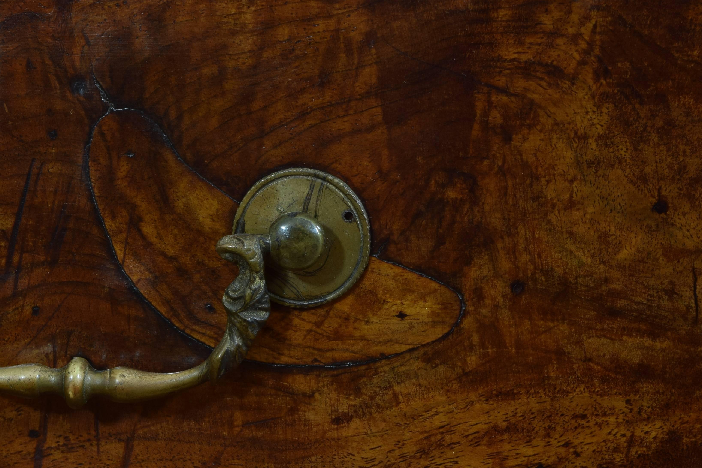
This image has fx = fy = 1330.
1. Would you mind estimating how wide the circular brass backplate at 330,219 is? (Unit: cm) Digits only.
3.2
